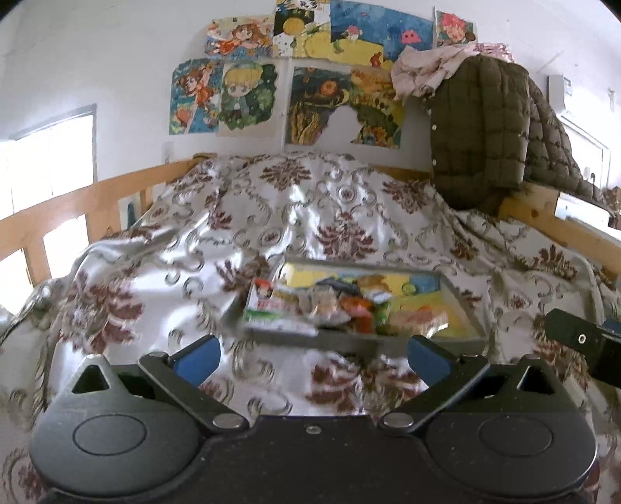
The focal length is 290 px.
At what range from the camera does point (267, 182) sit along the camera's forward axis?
82.5cm

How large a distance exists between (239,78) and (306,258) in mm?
990

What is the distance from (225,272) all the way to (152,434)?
0.483 m

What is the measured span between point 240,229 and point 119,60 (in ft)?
4.149

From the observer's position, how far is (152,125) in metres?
1.106

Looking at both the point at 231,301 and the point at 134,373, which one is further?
the point at 231,301

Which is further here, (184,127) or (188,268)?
(184,127)

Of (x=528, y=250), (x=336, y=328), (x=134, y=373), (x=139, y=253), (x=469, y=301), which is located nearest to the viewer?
(x=134, y=373)

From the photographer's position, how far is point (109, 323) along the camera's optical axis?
11.05 inches

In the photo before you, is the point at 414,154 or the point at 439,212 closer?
the point at 439,212

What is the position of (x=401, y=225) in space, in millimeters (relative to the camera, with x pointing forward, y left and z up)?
(800, -249, 121)

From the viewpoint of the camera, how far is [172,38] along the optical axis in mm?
927

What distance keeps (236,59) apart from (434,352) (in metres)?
1.375

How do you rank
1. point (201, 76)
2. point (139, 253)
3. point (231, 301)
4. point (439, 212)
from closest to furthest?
point (231, 301), point (139, 253), point (439, 212), point (201, 76)

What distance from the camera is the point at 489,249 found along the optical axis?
0.693 meters

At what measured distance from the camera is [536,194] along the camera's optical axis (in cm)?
65.9

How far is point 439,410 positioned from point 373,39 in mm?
1452

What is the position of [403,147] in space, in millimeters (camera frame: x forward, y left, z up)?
(1227, -419, 558)

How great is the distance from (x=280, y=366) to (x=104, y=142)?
1.495 meters

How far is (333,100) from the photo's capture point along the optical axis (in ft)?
3.701

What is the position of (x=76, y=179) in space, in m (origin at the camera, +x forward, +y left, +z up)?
(1.154, 1.321, 0.489)

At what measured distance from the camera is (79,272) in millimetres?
319

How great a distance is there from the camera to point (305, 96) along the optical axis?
111.6 centimetres
